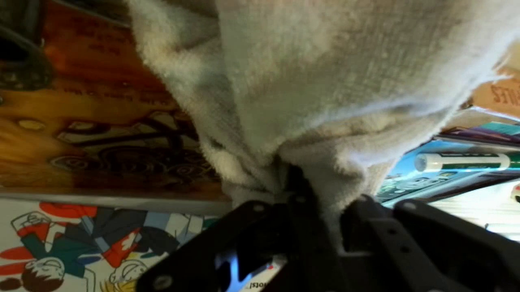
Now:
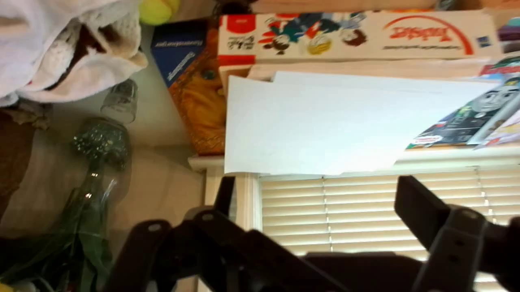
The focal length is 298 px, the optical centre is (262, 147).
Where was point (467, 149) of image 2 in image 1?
hidden
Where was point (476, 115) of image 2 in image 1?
[396, 191]
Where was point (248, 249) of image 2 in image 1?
on the gripper
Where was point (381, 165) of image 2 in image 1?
hidden
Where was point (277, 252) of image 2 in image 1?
on the gripper
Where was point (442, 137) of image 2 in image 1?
hidden
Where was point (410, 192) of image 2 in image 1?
on the gripper
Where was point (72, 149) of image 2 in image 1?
out of view
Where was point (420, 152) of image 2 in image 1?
hidden
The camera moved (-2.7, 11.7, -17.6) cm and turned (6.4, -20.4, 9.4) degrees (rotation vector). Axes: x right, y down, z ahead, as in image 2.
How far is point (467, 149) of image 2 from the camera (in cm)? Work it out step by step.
Same point in image 1: hidden, so can't triangulate
Depth ≈ 59.7 cm
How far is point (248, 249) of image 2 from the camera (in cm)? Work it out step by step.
Same point in image 1: it moves with the camera, so can't triangulate
Depth ≈ 8.9 cm
